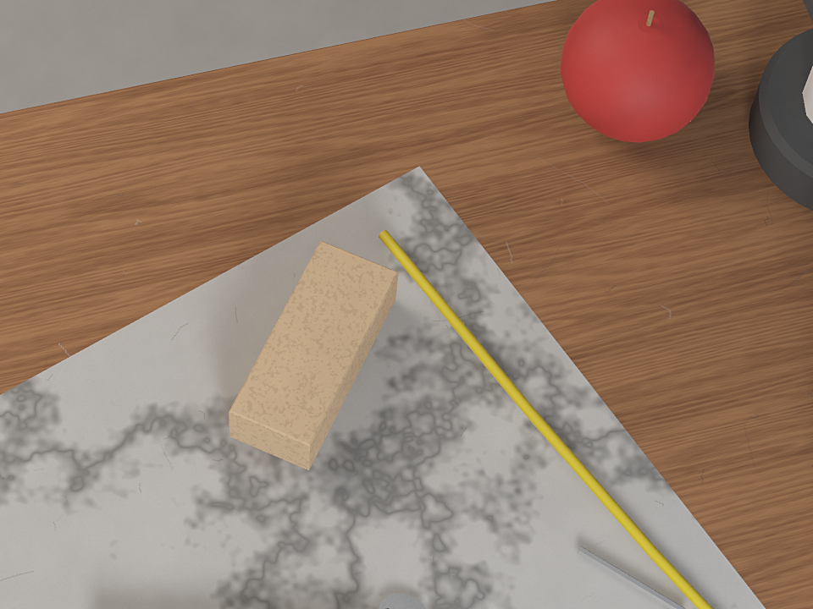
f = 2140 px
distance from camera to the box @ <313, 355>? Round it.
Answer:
104 centimetres
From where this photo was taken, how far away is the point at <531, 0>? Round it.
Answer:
210 centimetres
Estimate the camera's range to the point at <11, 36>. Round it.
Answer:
204 centimetres
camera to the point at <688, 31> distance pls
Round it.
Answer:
110 centimetres
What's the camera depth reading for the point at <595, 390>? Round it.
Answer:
108 centimetres
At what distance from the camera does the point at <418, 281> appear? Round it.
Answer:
110 centimetres
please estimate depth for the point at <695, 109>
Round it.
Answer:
111 centimetres
